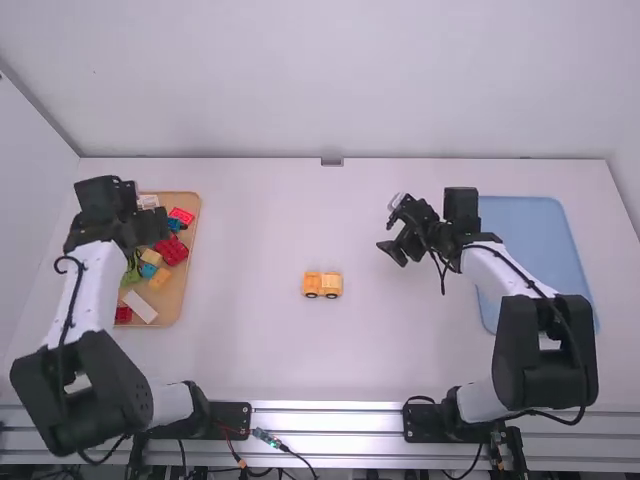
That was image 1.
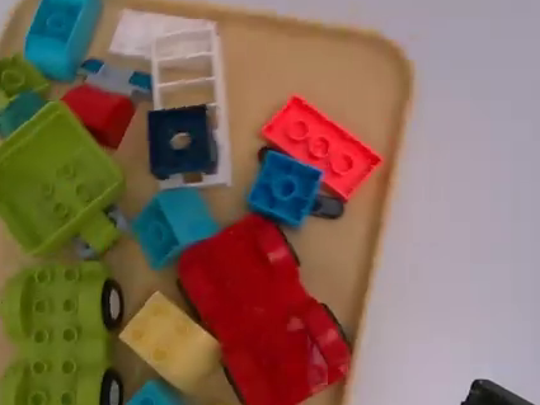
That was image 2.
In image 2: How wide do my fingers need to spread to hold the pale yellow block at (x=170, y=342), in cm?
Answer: 3.2
